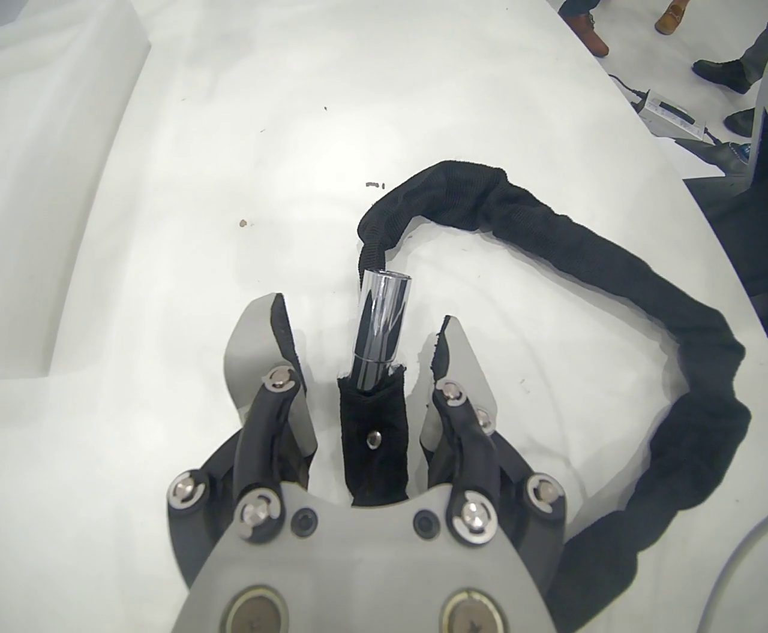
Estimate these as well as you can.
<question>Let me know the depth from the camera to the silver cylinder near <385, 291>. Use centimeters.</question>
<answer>10.7 cm or so.</answer>
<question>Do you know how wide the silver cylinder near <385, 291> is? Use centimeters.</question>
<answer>I'd put it at 1.6 cm.</answer>
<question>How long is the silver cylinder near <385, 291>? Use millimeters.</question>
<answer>Best guess, 47 mm.</answer>
